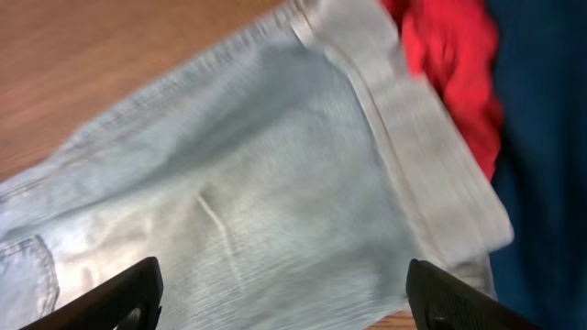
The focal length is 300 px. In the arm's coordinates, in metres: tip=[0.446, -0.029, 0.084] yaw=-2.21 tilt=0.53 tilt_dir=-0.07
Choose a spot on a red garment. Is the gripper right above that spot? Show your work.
Red garment: pixel (449, 31)
Spot straight below the gripper: (337, 221)
Gap right in the image: about 0.062 m
Gap up in the image: about 0.106 m
Image right, in the arm's axes = (cos(yaw), sin(yaw)) = (cos(-2.21), sin(-2.21)) = (-0.597, -0.803)
Image up, in the arm's axes = (-sin(yaw), cos(yaw)) = (0.803, -0.597)
Move = gap right * image right + gap up * image up = 0.062 * (-0.597, -0.803) + 0.106 * (0.803, -0.597) = (0.048, -0.113) m
New position = tip + move = (0.446, -0.029) + (0.048, -0.113) = (0.494, -0.142) m
Distance to move = sqrt(0.048^2 + (-0.113)^2) = 0.123 m
Lined up (within 0.02 m)? 0.123 >= 0.02, so no
